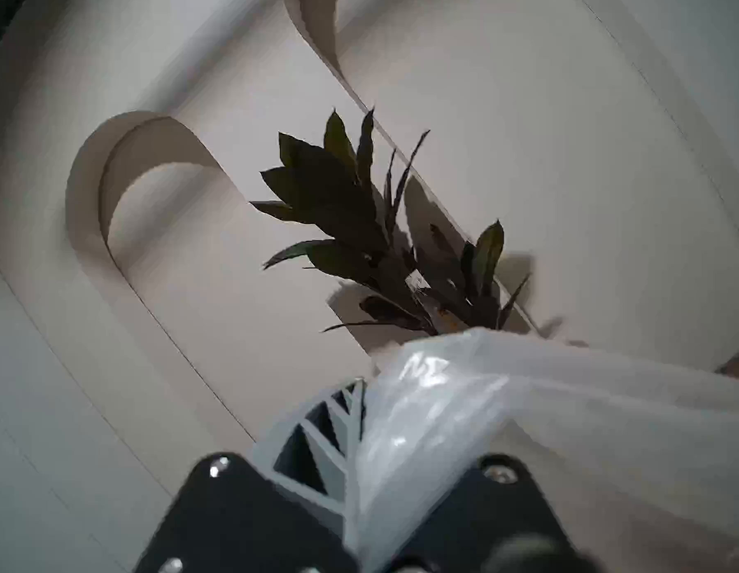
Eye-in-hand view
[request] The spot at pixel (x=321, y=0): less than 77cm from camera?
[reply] no
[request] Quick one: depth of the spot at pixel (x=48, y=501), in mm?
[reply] roughly 1263mm
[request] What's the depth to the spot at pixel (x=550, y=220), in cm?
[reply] roughly 134.4cm
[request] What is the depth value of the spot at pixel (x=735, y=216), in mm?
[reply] roughly 1162mm
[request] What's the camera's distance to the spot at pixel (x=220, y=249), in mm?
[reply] roughly 1603mm
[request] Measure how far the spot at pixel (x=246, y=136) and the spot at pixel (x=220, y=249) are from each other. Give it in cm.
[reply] roughly 50.7cm
